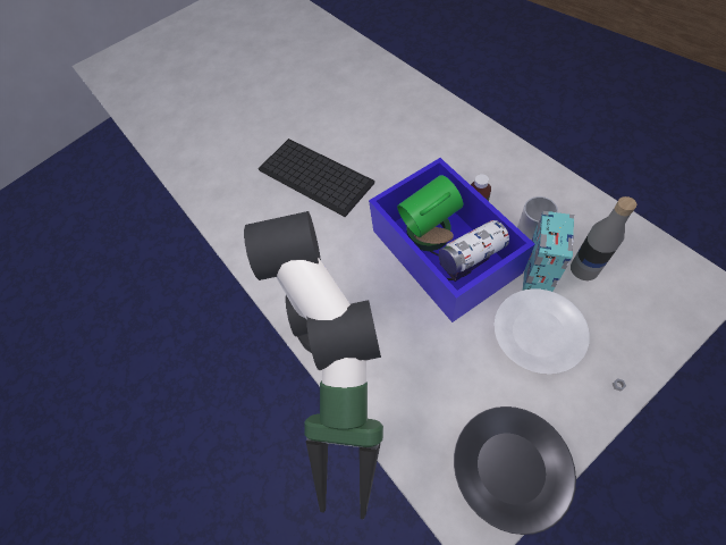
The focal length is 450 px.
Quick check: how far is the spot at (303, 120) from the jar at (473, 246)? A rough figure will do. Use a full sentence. The Euclidean distance from the spot at (303, 120) to the jar at (473, 246) measures 0.71 m.
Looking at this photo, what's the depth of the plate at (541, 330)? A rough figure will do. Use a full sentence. The estimated depth of the plate at (541, 330) from the camera is 0.92 m.
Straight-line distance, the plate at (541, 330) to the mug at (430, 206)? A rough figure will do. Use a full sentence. The segment joining the plate at (541, 330) and the mug at (430, 206) has a length of 0.35 m.
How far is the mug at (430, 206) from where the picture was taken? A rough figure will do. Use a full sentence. Looking through the camera, the mug at (430, 206) is about 0.90 m away.
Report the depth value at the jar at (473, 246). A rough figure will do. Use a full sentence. The depth of the jar at (473, 246) is 0.87 m.
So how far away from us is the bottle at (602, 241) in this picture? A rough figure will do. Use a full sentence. The bottle at (602, 241) is at a depth of 0.85 m.
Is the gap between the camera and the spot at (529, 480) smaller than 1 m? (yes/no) Yes.
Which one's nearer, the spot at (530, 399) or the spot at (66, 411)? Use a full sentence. Of the spot at (530, 399) and the spot at (66, 411), the lower depth value goes to the spot at (530, 399).
